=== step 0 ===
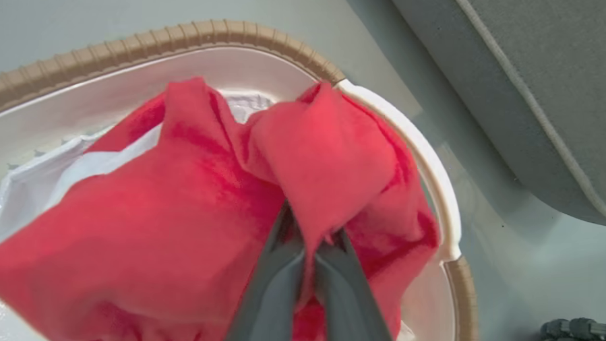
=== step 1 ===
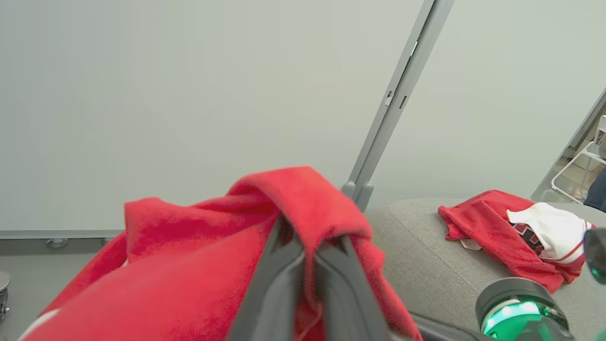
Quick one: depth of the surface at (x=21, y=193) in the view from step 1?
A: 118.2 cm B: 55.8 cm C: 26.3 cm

B

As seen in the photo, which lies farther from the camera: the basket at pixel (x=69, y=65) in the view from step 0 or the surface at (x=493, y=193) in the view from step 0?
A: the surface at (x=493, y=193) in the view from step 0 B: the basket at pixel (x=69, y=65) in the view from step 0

A

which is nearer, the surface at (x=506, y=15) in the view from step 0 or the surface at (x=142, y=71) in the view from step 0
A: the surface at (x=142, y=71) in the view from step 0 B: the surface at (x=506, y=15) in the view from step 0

A

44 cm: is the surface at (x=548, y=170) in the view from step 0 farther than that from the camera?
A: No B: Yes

A

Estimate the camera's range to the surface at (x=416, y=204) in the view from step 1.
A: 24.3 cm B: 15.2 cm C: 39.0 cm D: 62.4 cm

D

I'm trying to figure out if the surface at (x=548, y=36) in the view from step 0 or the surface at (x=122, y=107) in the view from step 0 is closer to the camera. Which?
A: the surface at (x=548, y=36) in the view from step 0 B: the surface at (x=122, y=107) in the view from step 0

B

